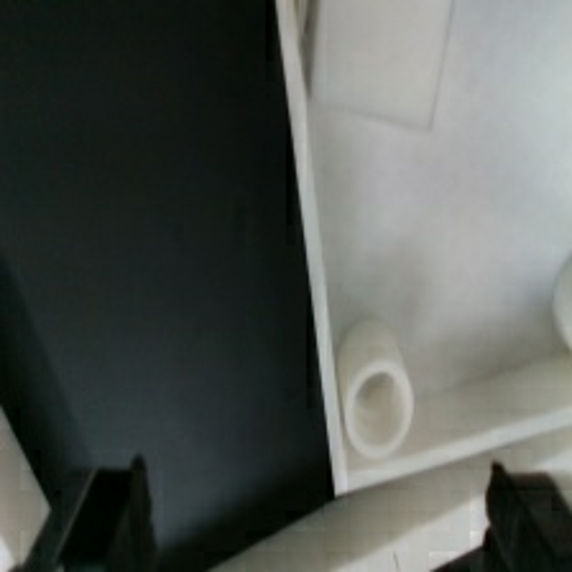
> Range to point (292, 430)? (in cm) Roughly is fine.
~23 cm
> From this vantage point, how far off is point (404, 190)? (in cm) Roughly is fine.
~20 cm
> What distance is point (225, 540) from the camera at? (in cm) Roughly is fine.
~25 cm
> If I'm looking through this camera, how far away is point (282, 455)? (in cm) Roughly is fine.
~24 cm
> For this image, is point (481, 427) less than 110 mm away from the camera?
no
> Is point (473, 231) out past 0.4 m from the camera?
no
